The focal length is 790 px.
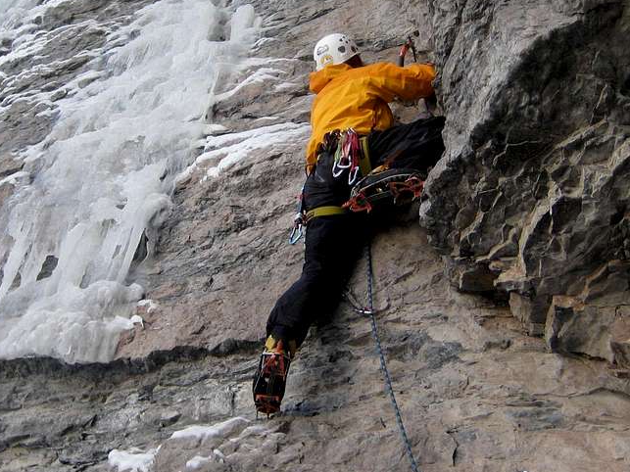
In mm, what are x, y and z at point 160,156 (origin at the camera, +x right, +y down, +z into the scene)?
(-1011, -522, 5143)

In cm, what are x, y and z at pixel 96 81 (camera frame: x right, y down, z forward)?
(-177, -125, 637)

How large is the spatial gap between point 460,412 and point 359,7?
3.45 metres

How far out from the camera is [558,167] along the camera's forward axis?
3151 millimetres

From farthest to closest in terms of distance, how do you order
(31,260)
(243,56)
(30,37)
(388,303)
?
1. (30,37)
2. (243,56)
3. (31,260)
4. (388,303)

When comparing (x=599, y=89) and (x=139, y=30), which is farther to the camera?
(x=139, y=30)

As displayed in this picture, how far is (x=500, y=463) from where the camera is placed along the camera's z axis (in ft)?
9.76

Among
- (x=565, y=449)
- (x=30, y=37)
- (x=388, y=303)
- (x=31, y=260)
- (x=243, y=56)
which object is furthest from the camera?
(x=30, y=37)

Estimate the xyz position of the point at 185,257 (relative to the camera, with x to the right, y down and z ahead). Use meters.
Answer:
(-0.73, 0.12, 4.43)

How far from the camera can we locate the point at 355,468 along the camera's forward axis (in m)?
3.18

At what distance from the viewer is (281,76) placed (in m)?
5.42

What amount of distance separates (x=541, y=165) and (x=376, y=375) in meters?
1.14

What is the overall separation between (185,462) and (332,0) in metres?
3.80

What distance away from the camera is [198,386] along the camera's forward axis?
3.83m

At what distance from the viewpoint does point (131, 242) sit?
4.56 meters

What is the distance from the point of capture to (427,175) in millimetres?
3776

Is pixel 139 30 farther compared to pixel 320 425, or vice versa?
pixel 139 30

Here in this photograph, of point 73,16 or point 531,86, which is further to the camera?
point 73,16

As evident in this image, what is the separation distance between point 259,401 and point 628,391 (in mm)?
1474

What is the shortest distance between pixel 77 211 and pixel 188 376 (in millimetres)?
1609

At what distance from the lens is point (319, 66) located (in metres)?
4.76

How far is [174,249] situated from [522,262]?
2077mm

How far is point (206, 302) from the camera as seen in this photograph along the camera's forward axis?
413 cm
